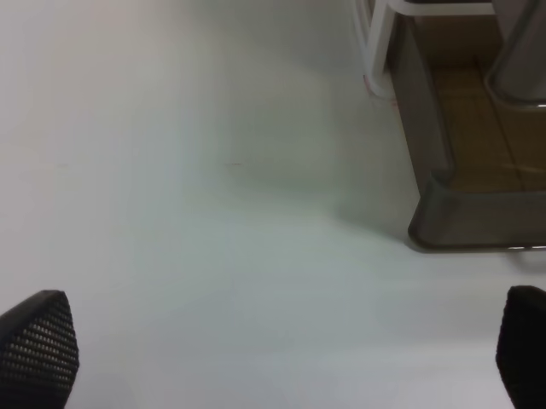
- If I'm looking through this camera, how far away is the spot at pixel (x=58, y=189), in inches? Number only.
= 15.8
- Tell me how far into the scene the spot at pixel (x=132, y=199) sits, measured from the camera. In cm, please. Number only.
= 39.5
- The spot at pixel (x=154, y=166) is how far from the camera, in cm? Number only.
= 41.1
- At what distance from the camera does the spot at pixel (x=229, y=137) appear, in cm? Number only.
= 42.2
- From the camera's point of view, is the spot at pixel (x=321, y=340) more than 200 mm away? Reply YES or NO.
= YES
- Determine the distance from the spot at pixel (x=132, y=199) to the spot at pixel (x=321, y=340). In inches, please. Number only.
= 7.0
